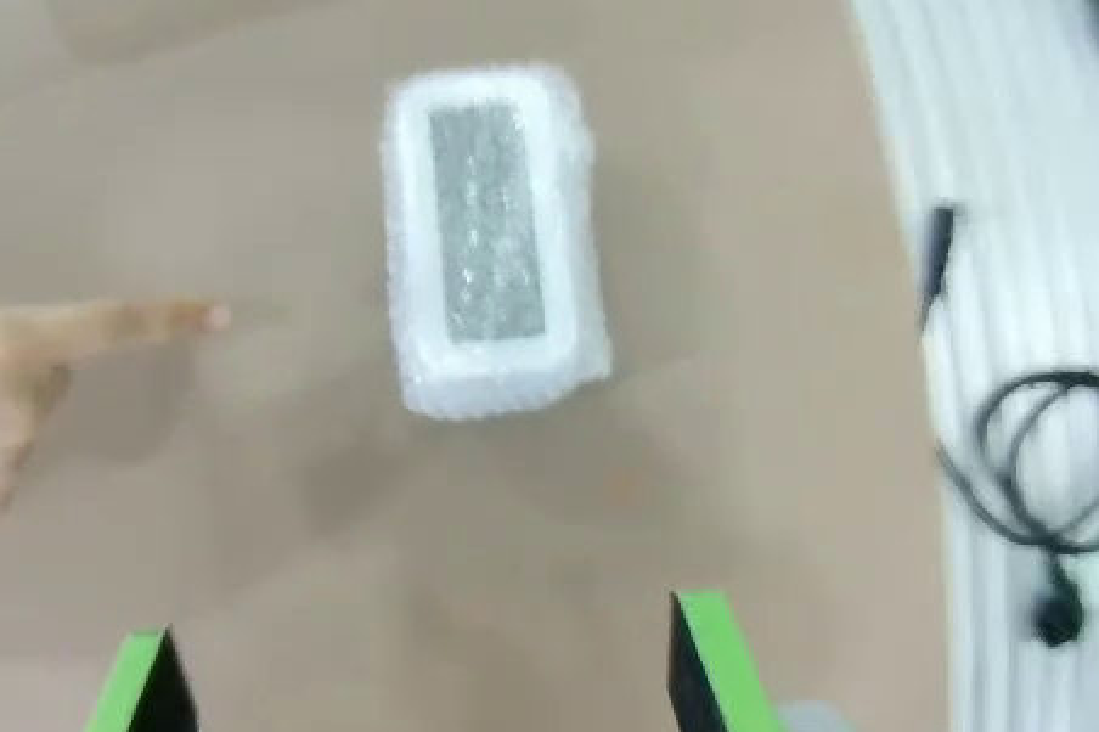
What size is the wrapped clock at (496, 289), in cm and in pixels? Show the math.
Physical size ≈ 15.3 cm
Endpoints: (476, 71), (508, 412)
Size in the image = √((508 - 476)² + (412 - 71)²) = 342 px
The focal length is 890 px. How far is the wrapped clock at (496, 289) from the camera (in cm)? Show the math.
Depth = focal length × physical size / size in the image = 890 × 15.3 / 342 = 39.8 cm
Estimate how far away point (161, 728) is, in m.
0.127
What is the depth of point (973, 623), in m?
0.509
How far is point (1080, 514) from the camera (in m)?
0.481
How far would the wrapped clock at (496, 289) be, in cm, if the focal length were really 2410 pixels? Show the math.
Depth = focal length × physical size / size in the image = 2410 × 15.3 / 342 = 107.8 cm
